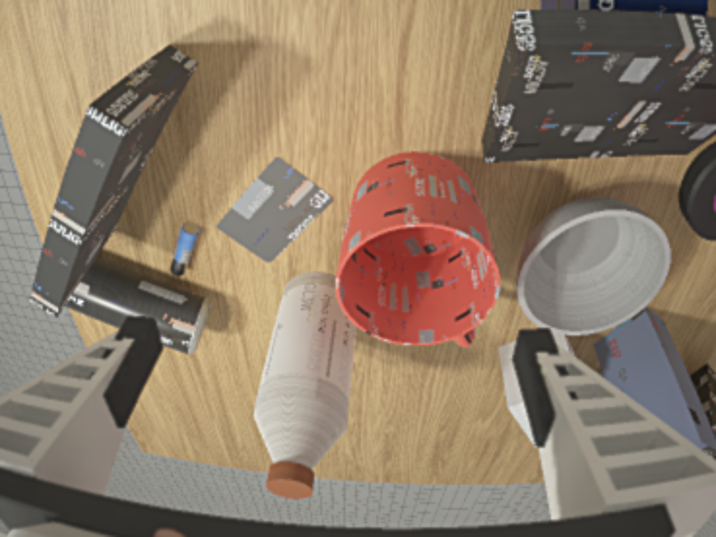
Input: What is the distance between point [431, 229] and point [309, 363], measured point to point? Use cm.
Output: 13.3
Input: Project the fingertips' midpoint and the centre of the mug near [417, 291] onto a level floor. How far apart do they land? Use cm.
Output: 12.5
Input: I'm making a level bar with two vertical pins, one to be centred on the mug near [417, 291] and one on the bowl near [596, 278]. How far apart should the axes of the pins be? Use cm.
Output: 13.2
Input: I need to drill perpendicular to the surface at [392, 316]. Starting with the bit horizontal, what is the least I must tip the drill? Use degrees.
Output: 0
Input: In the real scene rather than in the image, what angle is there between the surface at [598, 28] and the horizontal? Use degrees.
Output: 46
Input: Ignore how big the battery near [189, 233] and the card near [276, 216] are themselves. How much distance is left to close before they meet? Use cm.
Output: 1.5
